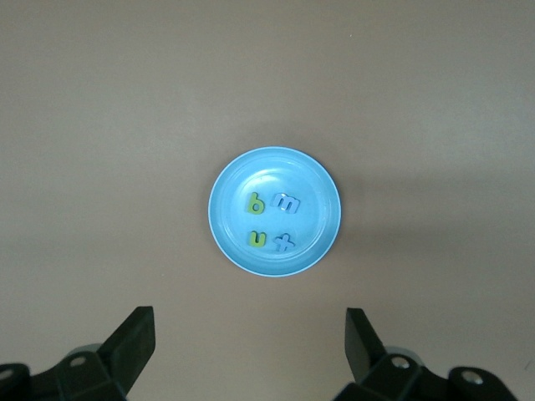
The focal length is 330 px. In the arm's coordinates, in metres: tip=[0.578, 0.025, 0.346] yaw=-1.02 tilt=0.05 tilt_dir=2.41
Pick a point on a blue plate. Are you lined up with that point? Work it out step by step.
Blue plate: pixel (276, 210)
Going straight down, the gripper lands at: (275, 220)
Error right in the image ≈ 0.002 m
Error up in the image ≈ 0.015 m
Image right, in the arm's axes = (cos(yaw), sin(yaw)) = (cos(-1.02), sin(-1.02)) = (0.523, -0.852)
Image up, in the arm's axes = (-sin(yaw), cos(yaw)) = (0.852, 0.523)
Move = error right × image right + error up × image up = 0.002 × (0.523, -0.852) + 0.015 × (0.852, 0.523) = (0.014, 0.006) m
Goal = tip + move = (0.578, 0.025) + (0.014, 0.006) = (0.592, 0.031) m
Length of the move = √(0.014² + 0.006²) = 0.015 m
Lined up (within 0.02 m)? 0.015 < 0.02, so yes
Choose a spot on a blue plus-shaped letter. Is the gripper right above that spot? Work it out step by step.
Blue plus-shaped letter: pixel (282, 241)
Going straight down, the gripper lands at: (275, 220)
Error right in the image ≈ 0.012 m
Error up in the image ≈ -0.033 m
Image right, in the arm's axes = (cos(yaw), sin(yaw)) = (cos(-1.02), sin(-1.02)) = (0.523, -0.852)
Image up, in the arm's axes = (-sin(yaw), cos(yaw)) = (0.852, 0.523)
Move = error right × image right + error up × image up = 0.012 × (0.523, -0.852) + (-0.033) × (0.852, 0.523) = (-0.022, -0.027) m
Goal = tip + move = (0.578, 0.025) + (-0.022, -0.027) = (0.556, -0.002) m
Length of the move = √((-0.022)² + (-0.027)²) = 0.035 m
Lined up (within 0.02 m)? 0.035 ≥ 0.02, so no
